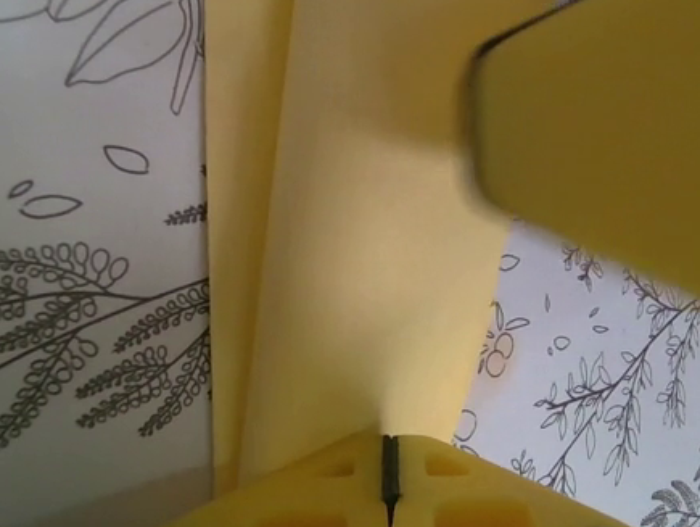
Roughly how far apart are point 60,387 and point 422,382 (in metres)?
0.053

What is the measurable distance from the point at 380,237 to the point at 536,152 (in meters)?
0.045

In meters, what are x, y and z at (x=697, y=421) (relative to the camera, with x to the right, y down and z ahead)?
(0.091, 0.041, 0.161)

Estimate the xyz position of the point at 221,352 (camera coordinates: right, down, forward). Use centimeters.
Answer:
(-1.7, 1.2, 8.4)

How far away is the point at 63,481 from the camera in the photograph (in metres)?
0.073

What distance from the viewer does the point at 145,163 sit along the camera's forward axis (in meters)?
0.078

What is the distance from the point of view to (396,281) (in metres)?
0.096

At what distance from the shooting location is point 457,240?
104 mm

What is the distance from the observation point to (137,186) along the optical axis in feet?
0.253

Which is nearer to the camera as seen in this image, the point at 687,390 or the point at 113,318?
the point at 113,318

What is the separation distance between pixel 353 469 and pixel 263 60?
0.184 ft

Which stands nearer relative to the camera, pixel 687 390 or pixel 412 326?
pixel 412 326

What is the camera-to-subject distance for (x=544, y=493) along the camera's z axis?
2.83 inches

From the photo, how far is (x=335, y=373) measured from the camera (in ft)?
0.296

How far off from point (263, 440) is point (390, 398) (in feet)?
0.069

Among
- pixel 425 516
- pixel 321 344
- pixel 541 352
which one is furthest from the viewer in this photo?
pixel 541 352

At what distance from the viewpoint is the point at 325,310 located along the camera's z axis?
0.089 metres

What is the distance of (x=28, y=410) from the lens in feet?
0.233

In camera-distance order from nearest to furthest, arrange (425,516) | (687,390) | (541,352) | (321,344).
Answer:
(425,516), (321,344), (541,352), (687,390)

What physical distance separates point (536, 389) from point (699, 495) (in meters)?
0.078

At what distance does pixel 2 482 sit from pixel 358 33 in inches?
2.82

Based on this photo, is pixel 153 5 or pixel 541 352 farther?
pixel 541 352

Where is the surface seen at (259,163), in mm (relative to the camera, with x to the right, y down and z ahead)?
(-12, -14, 86)
